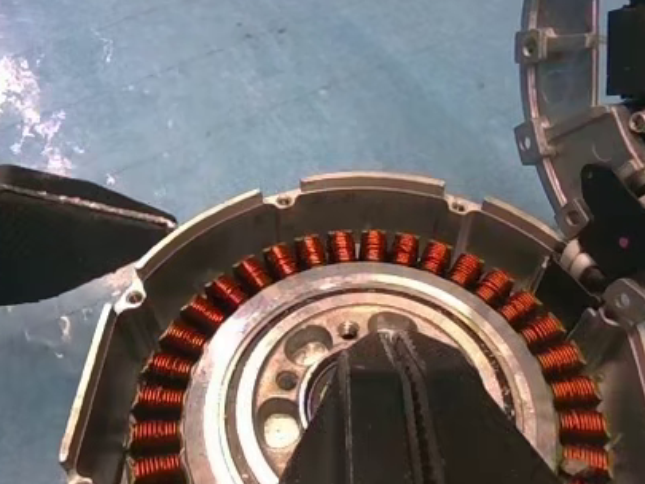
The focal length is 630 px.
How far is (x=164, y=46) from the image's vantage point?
209 millimetres

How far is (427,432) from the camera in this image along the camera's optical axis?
0.068m

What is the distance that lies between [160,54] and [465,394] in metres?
0.167

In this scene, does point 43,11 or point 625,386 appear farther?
point 43,11

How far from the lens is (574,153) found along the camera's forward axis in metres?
0.114

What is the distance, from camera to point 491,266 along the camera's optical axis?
12.2cm

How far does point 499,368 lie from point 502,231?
2.9 cm

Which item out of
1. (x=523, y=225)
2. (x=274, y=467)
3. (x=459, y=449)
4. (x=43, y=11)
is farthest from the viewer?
(x=43, y=11)

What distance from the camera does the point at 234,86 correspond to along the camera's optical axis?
196 millimetres

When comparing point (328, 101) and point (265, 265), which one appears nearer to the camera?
point (265, 265)

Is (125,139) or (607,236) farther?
(125,139)

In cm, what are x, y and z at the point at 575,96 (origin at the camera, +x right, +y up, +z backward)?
(4.4, 2.5, -11.1)

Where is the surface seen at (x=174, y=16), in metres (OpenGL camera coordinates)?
(-0.051, 0.077, -0.219)

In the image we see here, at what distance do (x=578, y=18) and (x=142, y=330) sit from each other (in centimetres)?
9.2

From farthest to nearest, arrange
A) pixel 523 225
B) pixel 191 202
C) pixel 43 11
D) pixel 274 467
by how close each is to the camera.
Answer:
pixel 43 11 > pixel 191 202 > pixel 523 225 > pixel 274 467

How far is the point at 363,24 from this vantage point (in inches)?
8.53

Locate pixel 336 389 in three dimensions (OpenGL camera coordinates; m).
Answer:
(0.002, -0.020, -0.082)

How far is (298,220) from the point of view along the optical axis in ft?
0.412

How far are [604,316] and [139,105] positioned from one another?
0.142m

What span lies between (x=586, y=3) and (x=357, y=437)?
0.264 feet

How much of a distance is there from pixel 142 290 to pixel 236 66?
0.362 ft

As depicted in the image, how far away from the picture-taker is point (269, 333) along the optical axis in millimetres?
109

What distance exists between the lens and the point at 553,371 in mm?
105
